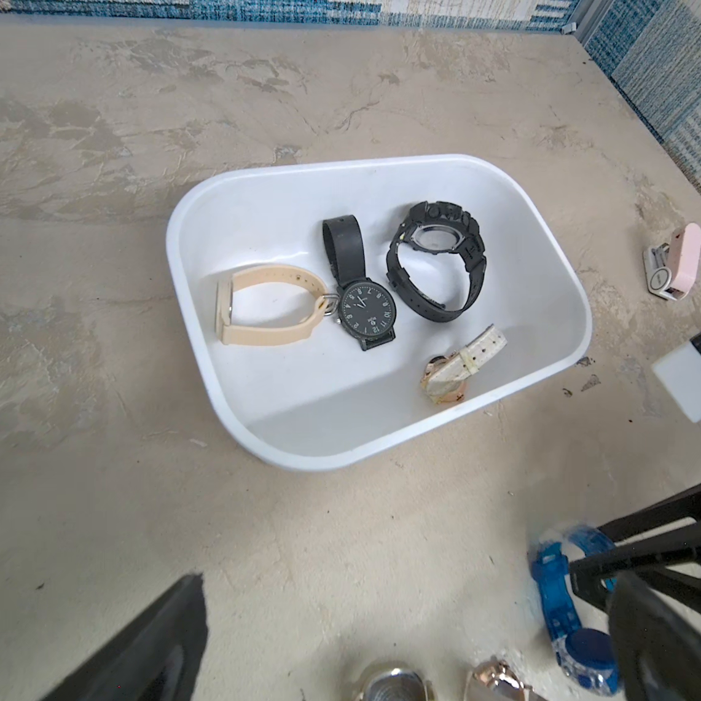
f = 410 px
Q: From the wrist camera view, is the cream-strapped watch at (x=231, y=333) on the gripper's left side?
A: Yes.
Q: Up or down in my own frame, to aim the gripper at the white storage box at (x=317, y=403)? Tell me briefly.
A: It's down.
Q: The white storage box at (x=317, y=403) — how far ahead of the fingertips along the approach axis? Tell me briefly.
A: 6.0 inches or so.
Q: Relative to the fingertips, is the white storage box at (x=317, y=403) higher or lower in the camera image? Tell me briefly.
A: The white storage box at (x=317, y=403) is higher in the camera image.
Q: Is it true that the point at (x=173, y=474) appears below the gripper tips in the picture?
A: No.
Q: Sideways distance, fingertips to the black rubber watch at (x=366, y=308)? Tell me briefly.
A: Maybe 1.2 inches left.
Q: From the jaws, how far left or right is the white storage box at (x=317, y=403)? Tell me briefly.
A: Should be 2.2 inches left.
